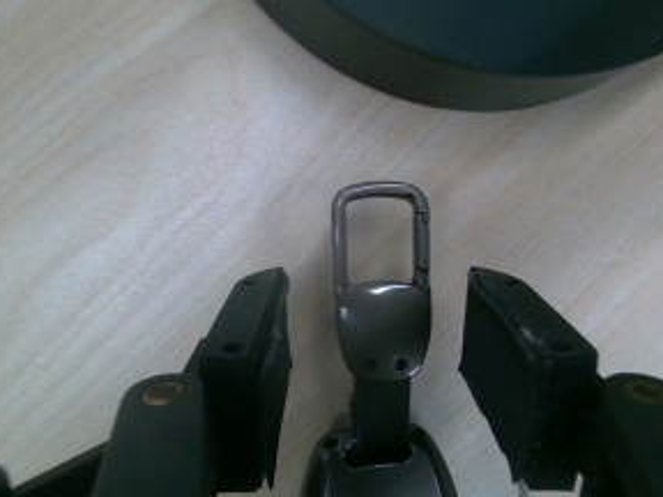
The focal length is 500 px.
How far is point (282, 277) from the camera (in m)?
0.096
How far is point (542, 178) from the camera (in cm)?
13.2
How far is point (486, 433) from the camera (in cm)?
13.5
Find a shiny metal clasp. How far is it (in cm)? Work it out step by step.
Position in the image: (380, 307)
Opposite edges: (380, 182), (380, 378)
Size in the image = 378 - 182 = 196 px
Actual size ~ 3.6 cm
Distance from the camera = focal length * actual size / size in the image = 500 * 3.6 / 196 = 9.2 cm
